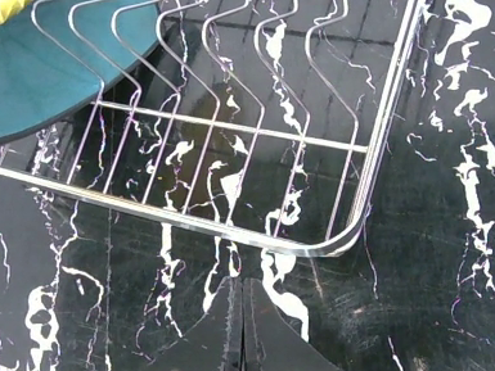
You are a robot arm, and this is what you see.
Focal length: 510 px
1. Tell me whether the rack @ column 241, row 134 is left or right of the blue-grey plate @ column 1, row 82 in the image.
Right
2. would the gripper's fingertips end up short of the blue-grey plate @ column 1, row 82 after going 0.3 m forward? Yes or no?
No
